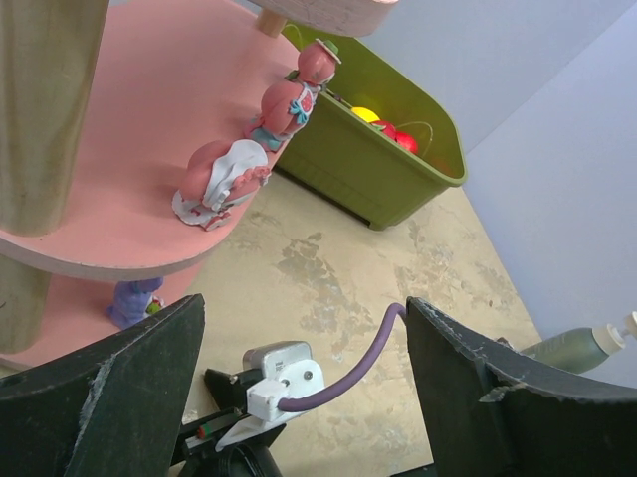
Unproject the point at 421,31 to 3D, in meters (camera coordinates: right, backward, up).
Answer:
(0.193, -0.766, 0.420)

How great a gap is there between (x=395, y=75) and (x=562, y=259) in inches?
21.49

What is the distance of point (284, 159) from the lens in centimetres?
60.0

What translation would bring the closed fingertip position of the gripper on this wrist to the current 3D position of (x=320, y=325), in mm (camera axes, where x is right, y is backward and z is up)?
(3, -359, -85)

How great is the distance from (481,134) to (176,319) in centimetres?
110.9

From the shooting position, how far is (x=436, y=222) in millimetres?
846

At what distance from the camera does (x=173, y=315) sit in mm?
118

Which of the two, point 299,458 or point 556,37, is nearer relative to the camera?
point 299,458

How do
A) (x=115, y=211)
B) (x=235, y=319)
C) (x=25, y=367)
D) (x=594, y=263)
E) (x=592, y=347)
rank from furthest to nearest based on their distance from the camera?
1. (x=594, y=263)
2. (x=592, y=347)
3. (x=235, y=319)
4. (x=25, y=367)
5. (x=115, y=211)

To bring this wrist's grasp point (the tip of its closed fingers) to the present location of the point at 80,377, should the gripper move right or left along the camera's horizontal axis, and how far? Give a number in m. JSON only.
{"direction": "left", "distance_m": 0.039}

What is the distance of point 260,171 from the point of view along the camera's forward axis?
220 millimetres

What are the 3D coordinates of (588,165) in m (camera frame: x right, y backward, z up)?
(0.579, -0.843, 0.168)

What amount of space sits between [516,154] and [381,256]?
1.857ft

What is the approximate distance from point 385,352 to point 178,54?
1.432ft

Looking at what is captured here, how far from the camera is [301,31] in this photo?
0.692m

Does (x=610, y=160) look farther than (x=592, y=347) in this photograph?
Yes

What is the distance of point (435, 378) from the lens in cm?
11.1

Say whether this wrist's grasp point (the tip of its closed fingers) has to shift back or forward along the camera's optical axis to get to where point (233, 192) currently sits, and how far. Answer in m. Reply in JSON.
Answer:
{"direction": "forward", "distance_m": 0.064}

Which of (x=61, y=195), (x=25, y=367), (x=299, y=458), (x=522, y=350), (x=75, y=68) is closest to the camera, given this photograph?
(x=75, y=68)

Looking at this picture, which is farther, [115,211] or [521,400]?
[115,211]

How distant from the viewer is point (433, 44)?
0.799 meters

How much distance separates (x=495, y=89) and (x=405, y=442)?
83.7cm

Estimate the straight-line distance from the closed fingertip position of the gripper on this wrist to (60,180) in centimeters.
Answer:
11.8

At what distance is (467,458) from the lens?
0.088 metres

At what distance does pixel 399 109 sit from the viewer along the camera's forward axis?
0.781 metres

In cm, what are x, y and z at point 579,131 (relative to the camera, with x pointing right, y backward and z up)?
(57.8, -87.0, 25.0)

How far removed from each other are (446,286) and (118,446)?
2.285 feet
